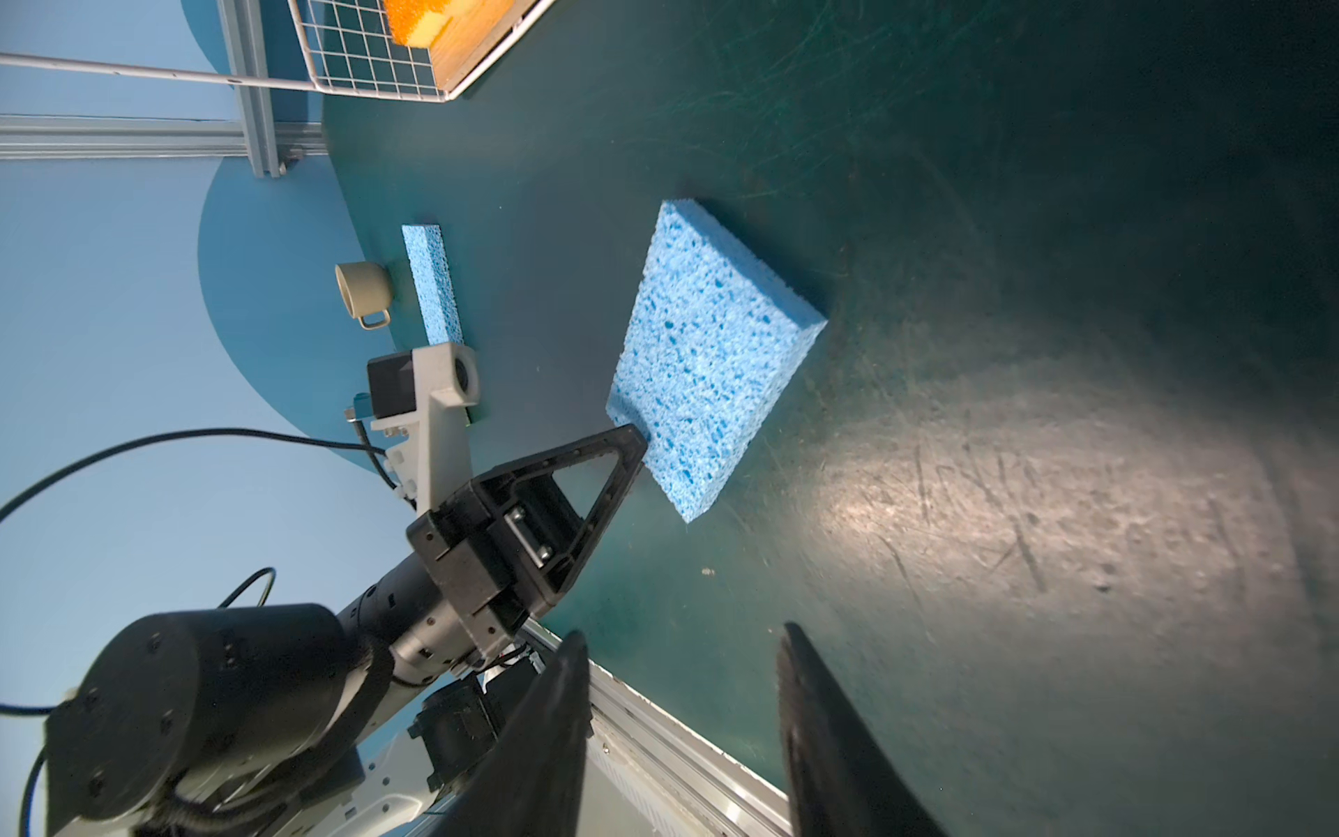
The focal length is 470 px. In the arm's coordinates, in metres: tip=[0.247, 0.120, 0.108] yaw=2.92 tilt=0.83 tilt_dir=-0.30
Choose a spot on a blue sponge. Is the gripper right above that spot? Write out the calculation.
Blue sponge: at (722, 329)
Where the gripper would land: (899, 469)
Error right in the image ~ -0.069 m
Error up in the image ~ 0.034 m
Image right, in the arm's axes = (cos(yaw), sin(yaw)) = (cos(2.92), sin(2.92)) = (-0.976, 0.220)
Image up, in the arm's axes = (-sin(yaw), cos(yaw)) = (-0.220, -0.976)
Move = error right * image right + error up * image up = -0.069 * (-0.976, 0.220) + 0.034 * (-0.220, -0.976) = (0.060, -0.048) m
New position = tip + move = (0.247, 0.120) + (0.060, -0.048) = (0.307, 0.072) m
Length of the move = sqrt(0.060**2 + (-0.048)**2) = 0.077 m
Lined up (within 0.02 m)? 0.077 >= 0.02, so no
